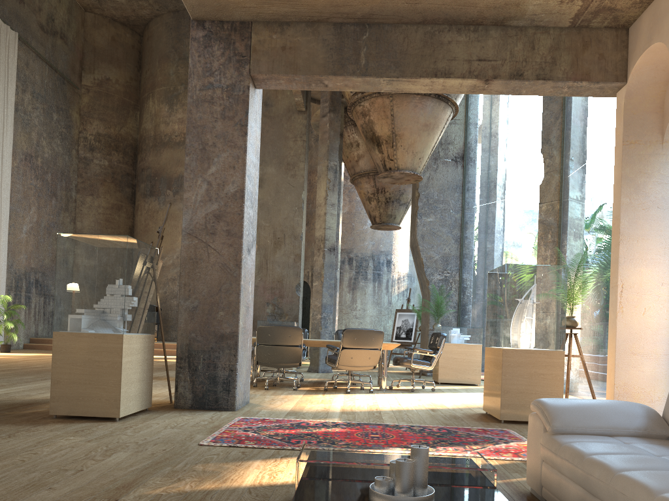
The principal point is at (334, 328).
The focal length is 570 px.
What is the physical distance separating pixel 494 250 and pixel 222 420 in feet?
78.5

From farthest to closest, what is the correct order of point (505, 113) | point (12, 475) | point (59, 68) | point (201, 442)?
point (505, 113)
point (59, 68)
point (201, 442)
point (12, 475)

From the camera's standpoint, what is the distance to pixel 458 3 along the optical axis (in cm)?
523

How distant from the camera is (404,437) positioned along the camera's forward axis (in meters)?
4.47

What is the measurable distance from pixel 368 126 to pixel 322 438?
284 inches

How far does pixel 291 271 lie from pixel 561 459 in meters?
10.5

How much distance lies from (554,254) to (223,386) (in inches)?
258

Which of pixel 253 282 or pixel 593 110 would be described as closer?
pixel 253 282

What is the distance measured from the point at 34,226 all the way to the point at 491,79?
1566 cm

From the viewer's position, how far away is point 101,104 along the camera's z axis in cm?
2001

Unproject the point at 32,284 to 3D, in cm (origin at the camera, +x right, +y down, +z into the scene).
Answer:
(-905, -130, 1723)

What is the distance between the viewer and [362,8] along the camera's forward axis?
17.6 ft

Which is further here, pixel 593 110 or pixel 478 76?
pixel 593 110

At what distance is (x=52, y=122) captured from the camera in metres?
17.9

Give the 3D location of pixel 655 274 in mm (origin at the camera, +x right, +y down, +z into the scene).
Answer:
(3096, -512, 5535)

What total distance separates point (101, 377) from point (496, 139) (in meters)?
26.0

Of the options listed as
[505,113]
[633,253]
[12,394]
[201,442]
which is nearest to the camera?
[201,442]

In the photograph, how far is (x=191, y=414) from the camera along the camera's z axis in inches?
208

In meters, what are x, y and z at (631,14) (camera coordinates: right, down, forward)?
(2.74, -2.89, 5.29)

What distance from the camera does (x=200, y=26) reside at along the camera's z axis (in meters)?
5.68

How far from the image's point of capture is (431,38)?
559 cm

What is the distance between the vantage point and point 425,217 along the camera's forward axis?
1201cm

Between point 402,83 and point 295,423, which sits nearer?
point 295,423
